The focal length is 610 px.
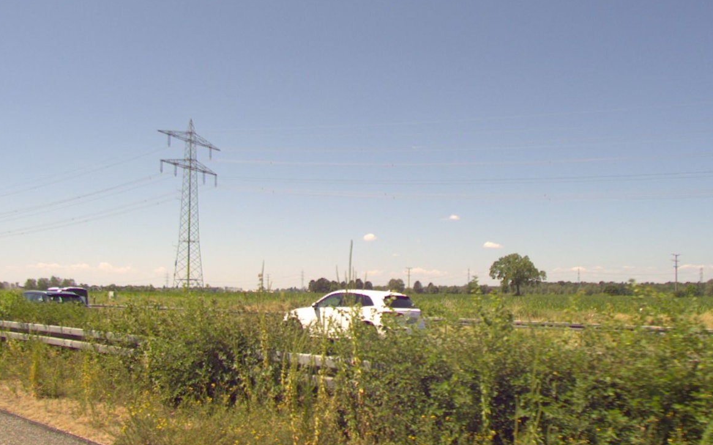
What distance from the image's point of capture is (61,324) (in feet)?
32.4

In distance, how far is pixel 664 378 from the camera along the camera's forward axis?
12.0 feet

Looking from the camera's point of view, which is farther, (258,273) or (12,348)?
(12,348)

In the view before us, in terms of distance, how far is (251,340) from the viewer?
253 inches

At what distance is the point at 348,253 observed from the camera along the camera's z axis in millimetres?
5285

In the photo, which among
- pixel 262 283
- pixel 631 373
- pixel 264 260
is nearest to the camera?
pixel 631 373

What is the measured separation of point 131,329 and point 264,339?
2.61 metres

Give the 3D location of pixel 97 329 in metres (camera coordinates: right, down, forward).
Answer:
(-3.83, 1.53, 8.86)

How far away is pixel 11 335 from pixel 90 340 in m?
4.50

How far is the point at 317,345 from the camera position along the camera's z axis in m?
6.51

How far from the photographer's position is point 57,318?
9.61m

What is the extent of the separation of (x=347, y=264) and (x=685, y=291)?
104 inches

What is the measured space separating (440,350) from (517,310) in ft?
2.25

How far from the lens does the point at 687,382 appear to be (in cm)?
355

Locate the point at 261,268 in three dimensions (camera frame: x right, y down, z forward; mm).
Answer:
(-971, 464, 6178)

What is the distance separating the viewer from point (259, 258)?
615 centimetres

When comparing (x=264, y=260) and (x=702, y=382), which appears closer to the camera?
(x=702, y=382)

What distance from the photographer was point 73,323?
986 cm

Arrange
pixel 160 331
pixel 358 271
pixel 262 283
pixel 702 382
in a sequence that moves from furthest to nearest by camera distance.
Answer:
pixel 160 331, pixel 262 283, pixel 358 271, pixel 702 382

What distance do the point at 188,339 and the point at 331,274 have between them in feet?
8.44

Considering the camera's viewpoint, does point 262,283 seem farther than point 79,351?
No

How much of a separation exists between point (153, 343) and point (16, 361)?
4.38 meters

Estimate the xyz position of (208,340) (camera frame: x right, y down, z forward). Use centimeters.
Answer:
(-167, 130, 680)
